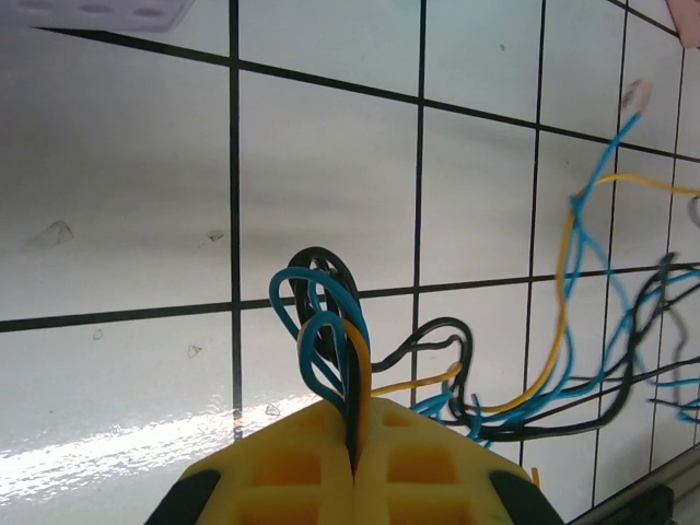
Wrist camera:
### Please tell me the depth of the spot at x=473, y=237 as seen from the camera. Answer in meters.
0.256 m

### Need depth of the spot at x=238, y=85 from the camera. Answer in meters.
0.177 m

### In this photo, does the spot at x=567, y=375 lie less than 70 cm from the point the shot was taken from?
Yes

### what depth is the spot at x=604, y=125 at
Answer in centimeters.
32.0 cm

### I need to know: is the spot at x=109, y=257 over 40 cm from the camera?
No

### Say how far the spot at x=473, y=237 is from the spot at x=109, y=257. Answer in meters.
0.189 m

